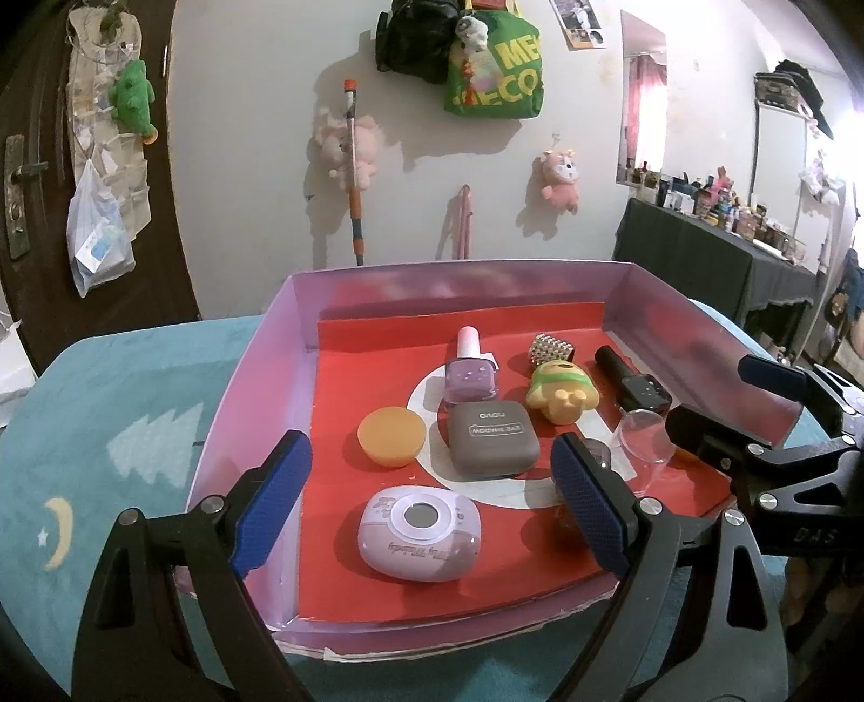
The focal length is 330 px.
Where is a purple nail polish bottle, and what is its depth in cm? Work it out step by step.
Location: (469, 376)
Opposite edges: (445, 366), (493, 363)
Size in pixels = sqrt((493 - 445)**2 + (366 - 363)**2) = 48 px
Physical size ~ 3.3 cm
Distance from the camera = focal length * physical size / size in pixels = 330 * 3.3 / 48 = 22.7 cm
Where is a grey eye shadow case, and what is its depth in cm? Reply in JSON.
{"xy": [493, 439], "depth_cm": 17.0}
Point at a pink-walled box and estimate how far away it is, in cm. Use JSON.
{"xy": [694, 357], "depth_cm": 21.1}
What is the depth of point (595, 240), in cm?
128.8
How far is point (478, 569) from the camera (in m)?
0.124
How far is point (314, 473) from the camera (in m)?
0.168
